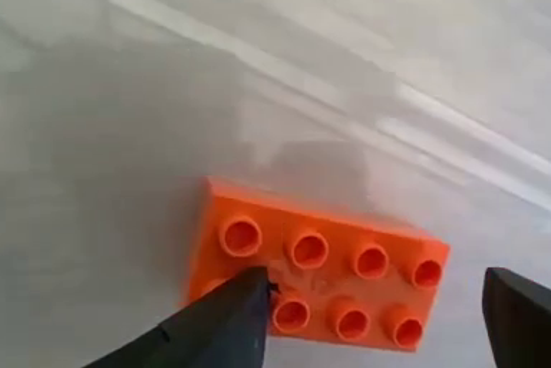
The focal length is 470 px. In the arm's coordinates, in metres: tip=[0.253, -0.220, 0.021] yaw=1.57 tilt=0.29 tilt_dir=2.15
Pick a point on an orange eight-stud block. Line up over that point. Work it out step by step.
Orange eight-stud block: at (343, 268)
Going straight down, the gripper lands at: (365, 289)
Gap right in the picture ≈ -0.006 m
Gap up in the picture ≈ 0.006 m
Picture right, in the arm's axes = (cos(yaw), sin(yaw)) = (cos(1.57), sin(1.57)) = (0.001, 1.000)
Picture up, in the arm's axes = (-sin(yaw), cos(yaw)) = (-1.000, 0.001)
Move = gap right × picture right + gap up × picture up = -0.006 × (0.001, 1.000) + 0.006 × (-1.000, 0.001) = (-0.006, -0.006) m
Goal = tip + move = (0.253, -0.220) + (-0.006, -0.006) = (0.247, -0.226) m
Length of the move = √((-0.006)² + (-0.006)²) = 0.008 m
Lined up before moving (within 0.02 m)? 0.008 < 0.02, so yes
